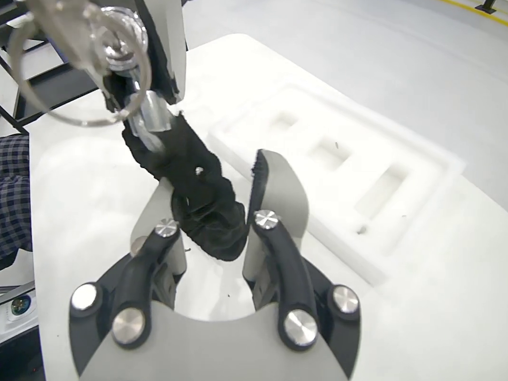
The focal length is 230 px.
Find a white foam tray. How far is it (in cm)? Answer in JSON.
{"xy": [374, 181], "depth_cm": 29.0}
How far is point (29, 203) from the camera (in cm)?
47.7
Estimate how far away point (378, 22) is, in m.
1.780
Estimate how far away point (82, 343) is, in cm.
5.9
